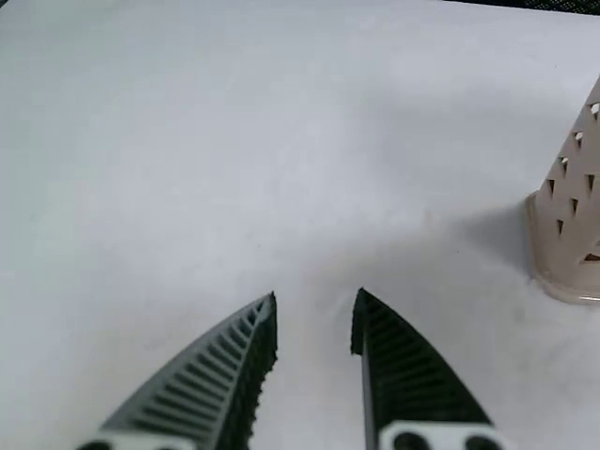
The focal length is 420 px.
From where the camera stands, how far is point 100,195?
0.898ft

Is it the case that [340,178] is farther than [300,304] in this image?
Yes

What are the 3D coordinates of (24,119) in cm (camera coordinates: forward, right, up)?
(32.8, -21.3, 8.2)

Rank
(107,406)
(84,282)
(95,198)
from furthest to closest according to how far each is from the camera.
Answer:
(95,198) > (84,282) > (107,406)

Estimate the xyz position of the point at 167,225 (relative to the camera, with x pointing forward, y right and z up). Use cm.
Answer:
(25.5, -8.0, 0.0)

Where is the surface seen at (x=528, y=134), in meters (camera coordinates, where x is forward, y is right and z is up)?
(0.280, 0.150, 0.060)

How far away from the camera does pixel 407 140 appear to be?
0.934ft

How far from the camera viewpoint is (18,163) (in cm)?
29.7

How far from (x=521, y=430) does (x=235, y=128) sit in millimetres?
243

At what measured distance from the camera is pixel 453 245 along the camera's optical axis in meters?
0.23

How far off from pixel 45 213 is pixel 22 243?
0.076 ft

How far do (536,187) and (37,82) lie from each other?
391mm

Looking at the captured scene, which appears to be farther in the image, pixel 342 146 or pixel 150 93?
pixel 150 93

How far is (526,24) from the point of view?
35.8 centimetres

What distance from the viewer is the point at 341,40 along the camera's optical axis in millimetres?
364

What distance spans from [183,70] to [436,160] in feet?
0.72

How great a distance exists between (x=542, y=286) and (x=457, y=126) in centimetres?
12.4

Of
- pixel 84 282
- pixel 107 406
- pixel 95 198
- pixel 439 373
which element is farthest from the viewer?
pixel 95 198

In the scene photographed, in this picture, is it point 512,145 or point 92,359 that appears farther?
point 512,145

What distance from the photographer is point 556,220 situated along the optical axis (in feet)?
0.68

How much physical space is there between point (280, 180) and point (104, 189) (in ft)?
0.38

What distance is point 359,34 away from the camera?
14.50 inches

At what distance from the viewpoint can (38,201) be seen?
0.28 meters
